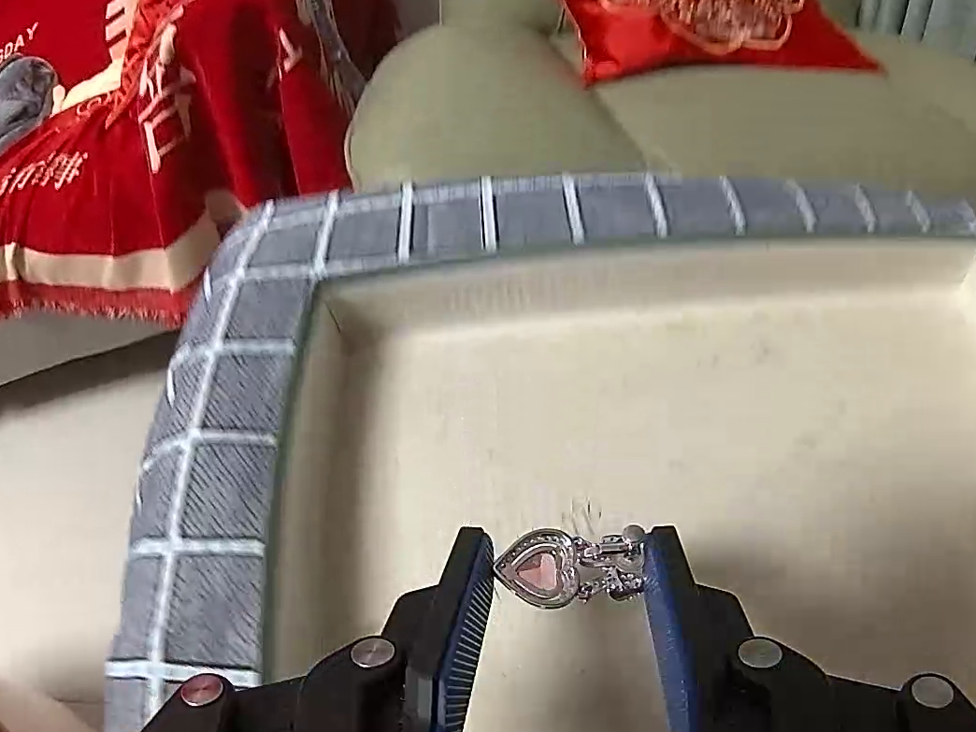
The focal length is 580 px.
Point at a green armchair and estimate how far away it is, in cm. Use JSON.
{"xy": [480, 92], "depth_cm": 48.2}
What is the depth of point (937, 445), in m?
0.184
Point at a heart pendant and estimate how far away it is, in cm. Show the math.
Pixel: (538, 568)
Edges: (518, 540), (574, 597)
Apparent size = √((574 − 518)² + (597 − 540)²) = 80 px
Physical size ≈ 1.8 cm
Distance from the camera = focal length × physical size ÷ apparent size = 580 × 1.8 ÷ 80 = 13.1 cm
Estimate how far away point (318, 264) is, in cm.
23.7
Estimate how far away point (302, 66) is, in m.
0.506
